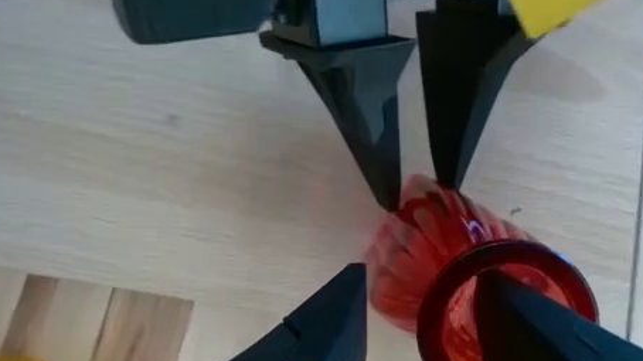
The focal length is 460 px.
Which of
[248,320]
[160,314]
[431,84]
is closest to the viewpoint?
[431,84]

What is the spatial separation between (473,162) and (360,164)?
0.082 meters

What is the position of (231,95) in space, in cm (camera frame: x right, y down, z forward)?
(-4.4, -4.2, 23.8)

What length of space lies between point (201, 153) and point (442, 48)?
123 millimetres

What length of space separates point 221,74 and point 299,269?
10.5 cm

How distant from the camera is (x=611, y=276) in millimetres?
213

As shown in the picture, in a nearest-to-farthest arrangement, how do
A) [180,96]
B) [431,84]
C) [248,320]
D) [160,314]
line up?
[431,84], [248,320], [180,96], [160,314]

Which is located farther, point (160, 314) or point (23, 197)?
point (160, 314)

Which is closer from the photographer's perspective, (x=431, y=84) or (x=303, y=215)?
(x=431, y=84)

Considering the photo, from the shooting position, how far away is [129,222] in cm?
22.7

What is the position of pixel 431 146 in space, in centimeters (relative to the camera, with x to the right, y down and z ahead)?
(4.9, -1.5, 20.1)

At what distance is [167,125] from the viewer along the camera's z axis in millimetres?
236

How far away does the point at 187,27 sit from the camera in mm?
117

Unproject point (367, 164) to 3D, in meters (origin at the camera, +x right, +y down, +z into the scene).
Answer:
(0.017, -0.006, 0.171)

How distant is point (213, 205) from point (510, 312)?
173 millimetres

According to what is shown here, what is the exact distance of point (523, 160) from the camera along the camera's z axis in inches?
8.93

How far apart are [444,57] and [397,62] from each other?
4.7 cm

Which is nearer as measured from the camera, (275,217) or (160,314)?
(275,217)

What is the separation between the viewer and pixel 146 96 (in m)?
0.239

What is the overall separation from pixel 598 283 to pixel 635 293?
20 mm

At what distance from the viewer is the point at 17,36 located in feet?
0.810

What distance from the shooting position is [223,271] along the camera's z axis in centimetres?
22.1

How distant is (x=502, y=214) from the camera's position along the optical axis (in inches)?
8.73
